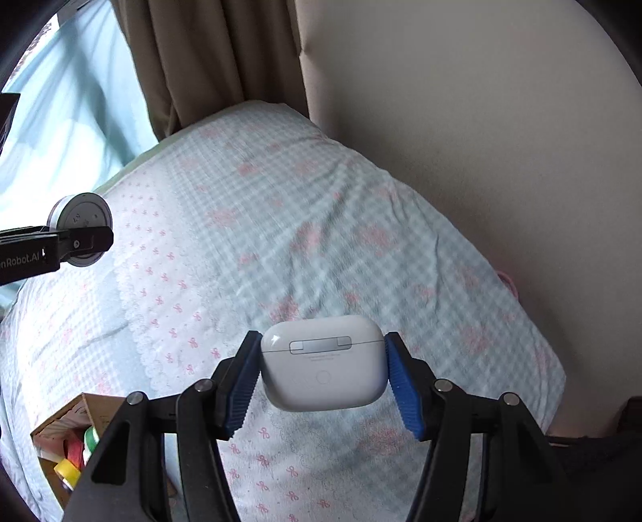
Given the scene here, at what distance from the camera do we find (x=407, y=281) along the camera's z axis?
0.317 metres

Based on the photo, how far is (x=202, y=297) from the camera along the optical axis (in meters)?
0.325

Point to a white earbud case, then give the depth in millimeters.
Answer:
(323,363), 99 millimeters

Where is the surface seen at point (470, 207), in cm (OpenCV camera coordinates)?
(31.7, -14.3, 44.1)

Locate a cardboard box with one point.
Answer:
[64,438]

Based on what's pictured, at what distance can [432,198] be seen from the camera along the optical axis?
0.528 metres

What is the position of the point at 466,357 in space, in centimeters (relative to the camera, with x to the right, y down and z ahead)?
(18.8, 10.7, 26.7)

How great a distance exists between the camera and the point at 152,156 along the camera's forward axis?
47.8 cm

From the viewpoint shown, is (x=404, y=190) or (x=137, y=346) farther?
(x=404, y=190)

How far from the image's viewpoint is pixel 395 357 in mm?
95

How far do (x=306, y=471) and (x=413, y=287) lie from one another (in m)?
0.272

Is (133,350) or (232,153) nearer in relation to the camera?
(133,350)

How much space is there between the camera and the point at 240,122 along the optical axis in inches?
19.70

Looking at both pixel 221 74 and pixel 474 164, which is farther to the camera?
pixel 221 74

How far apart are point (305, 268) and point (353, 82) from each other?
51.4 centimetres

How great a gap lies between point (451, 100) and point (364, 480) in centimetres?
60.4

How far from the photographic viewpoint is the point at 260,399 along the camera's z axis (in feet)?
0.877

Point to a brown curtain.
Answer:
(209,60)

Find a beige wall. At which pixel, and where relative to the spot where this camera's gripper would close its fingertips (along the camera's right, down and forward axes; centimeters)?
(482,121), offset (28.1, -30.6, 16.9)

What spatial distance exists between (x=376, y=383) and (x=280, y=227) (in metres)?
0.303

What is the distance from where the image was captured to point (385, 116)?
486 millimetres
